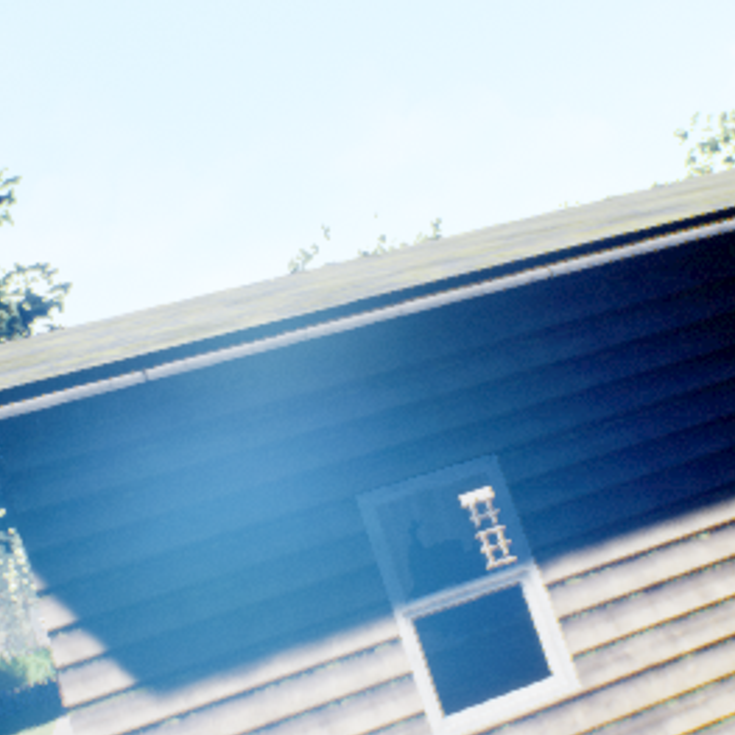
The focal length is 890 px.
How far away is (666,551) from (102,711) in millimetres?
3892

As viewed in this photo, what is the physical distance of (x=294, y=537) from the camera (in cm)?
567

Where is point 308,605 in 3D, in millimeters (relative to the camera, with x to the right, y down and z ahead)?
(-386, 1504, 5589)

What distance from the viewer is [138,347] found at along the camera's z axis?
485 centimetres

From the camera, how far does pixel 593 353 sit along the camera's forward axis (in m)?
6.66

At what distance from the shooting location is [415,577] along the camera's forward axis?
1616 centimetres

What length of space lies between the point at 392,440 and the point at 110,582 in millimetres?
2058

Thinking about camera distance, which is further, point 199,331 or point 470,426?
point 470,426

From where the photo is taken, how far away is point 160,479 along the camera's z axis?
18.1 ft

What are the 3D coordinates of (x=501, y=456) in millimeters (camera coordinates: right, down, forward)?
(884, 621, 6238)

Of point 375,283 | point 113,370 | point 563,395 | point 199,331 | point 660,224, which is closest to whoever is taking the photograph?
point 113,370

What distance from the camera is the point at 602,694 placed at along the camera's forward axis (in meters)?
5.99

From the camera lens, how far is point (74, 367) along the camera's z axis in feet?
14.7

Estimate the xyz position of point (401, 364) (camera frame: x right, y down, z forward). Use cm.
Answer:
(20, -1, 621)

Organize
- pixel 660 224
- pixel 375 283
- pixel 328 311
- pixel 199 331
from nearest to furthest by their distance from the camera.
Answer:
pixel 328 311
pixel 199 331
pixel 660 224
pixel 375 283

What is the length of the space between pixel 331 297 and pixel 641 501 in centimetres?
268

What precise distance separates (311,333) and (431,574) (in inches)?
481

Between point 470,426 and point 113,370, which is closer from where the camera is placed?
point 113,370

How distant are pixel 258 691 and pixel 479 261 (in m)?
2.99

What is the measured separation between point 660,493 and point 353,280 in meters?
2.66

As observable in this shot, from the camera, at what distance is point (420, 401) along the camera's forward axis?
6178 millimetres

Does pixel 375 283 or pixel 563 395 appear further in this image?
pixel 563 395

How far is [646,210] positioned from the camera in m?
7.42
